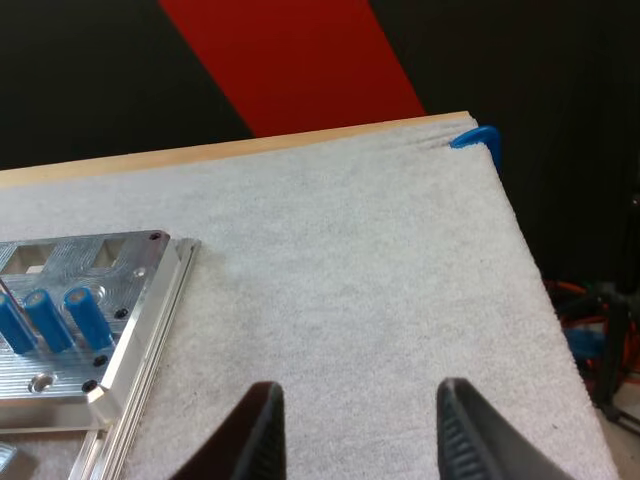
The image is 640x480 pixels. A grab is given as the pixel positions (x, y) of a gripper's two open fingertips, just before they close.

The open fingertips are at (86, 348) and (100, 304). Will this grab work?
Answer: Yes

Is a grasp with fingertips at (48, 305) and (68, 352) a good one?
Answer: No

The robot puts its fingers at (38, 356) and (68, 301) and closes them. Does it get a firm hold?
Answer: Yes

